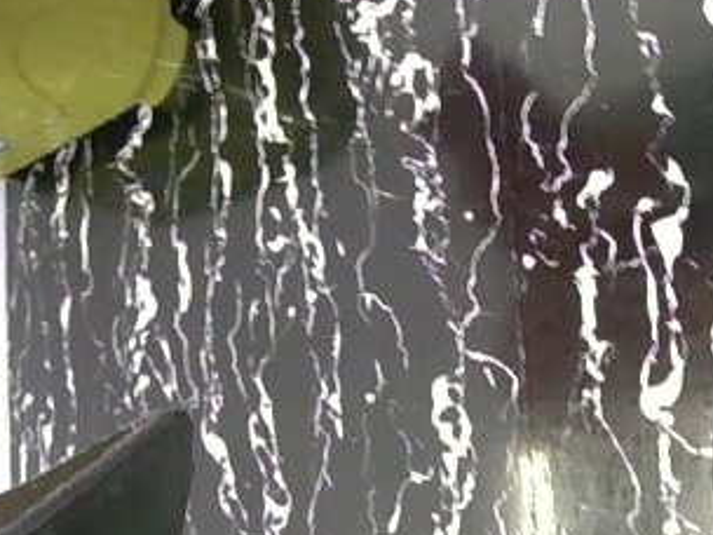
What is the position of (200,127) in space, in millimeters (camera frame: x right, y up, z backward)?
(-113, 102, -696)

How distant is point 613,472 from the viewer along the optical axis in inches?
16.81

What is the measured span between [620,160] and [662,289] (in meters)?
0.068

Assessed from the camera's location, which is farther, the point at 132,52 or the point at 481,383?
the point at 132,52

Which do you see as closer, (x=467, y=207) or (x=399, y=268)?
(x=467, y=207)

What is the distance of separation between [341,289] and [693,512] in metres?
0.259

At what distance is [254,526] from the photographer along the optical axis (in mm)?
616

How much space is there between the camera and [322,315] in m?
0.584

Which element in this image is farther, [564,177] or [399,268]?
[399,268]

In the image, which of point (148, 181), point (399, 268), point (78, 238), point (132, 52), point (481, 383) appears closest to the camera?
point (481, 383)

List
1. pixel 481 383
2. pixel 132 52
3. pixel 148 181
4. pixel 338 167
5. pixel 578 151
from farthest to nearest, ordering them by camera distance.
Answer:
pixel 148 181 > pixel 132 52 > pixel 338 167 > pixel 481 383 > pixel 578 151

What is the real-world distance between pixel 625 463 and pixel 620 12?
220mm

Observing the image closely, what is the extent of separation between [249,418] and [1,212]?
17.08 inches

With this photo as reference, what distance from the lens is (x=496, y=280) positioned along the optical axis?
487 millimetres

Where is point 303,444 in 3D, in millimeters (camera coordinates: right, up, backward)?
(-33, -113, -587)

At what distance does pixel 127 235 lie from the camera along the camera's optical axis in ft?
2.489

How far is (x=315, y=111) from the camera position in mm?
605

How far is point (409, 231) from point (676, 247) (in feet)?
0.559

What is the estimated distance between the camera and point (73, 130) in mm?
763

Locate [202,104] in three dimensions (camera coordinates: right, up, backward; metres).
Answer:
(-0.111, 0.119, -0.696)

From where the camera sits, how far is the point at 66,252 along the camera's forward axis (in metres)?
0.827

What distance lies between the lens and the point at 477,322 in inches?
19.46

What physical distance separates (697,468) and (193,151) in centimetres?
44.5
